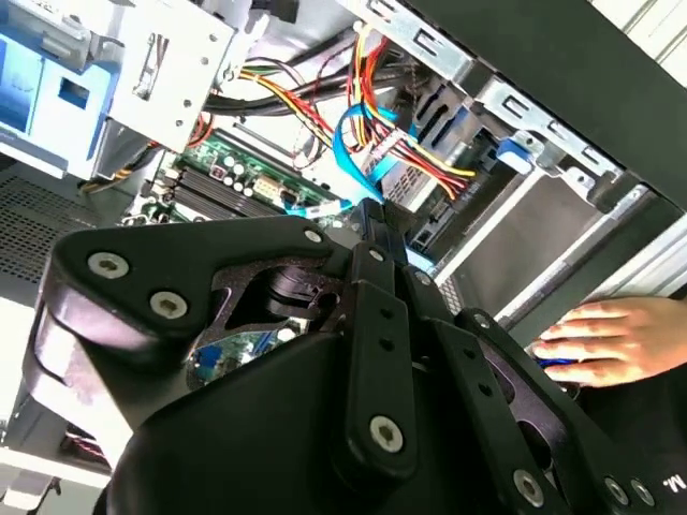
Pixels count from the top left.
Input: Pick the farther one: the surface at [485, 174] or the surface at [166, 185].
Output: Measured from the camera, the farther of the surface at [485, 174] and the surface at [166, 185] is the surface at [166, 185].
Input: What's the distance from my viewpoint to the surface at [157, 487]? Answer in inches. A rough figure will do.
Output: The estimated depth of the surface at [157, 487] from the camera is 2 inches.
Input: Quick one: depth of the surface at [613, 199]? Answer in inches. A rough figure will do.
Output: The surface at [613, 199] is at a depth of 8 inches.
